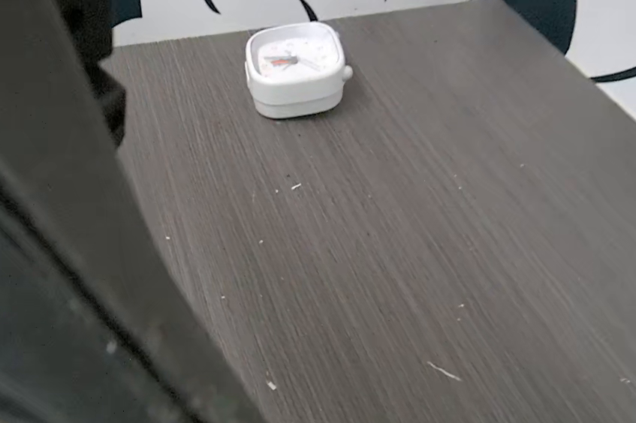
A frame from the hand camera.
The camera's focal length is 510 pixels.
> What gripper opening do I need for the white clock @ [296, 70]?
9.3cm
